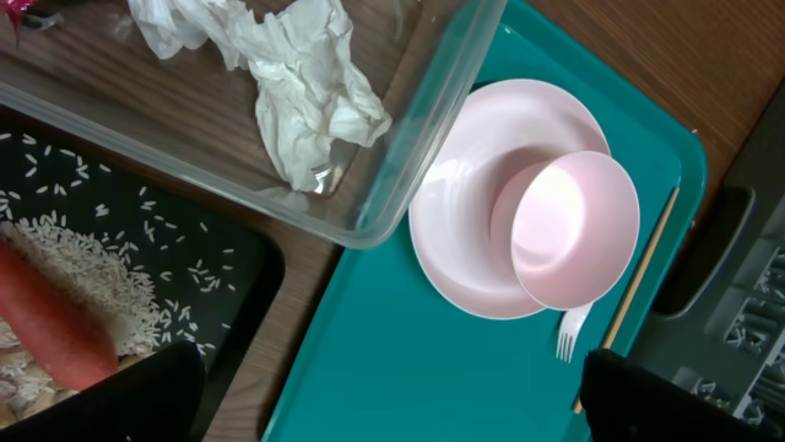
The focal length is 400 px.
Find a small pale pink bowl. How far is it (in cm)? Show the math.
Location: (566, 219)
Edge pixels: (496, 255), (638, 208)
Apparent size = sqrt((638 - 496)^2 + (255 - 208)^2) = 150 px
Real size ≈ 11.7 cm
Distance from the camera = focal length * real size / apparent size = 400 * 11.7 / 150 = 31.2 cm
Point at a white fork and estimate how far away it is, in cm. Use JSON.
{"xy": [566, 348], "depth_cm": 36.6}
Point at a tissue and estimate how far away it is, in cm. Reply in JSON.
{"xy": [320, 106], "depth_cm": 25.8}
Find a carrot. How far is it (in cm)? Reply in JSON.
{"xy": [66, 341], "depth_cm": 22.5}
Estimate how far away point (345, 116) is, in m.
0.244
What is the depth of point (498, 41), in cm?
30.5
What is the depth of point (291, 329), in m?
0.291
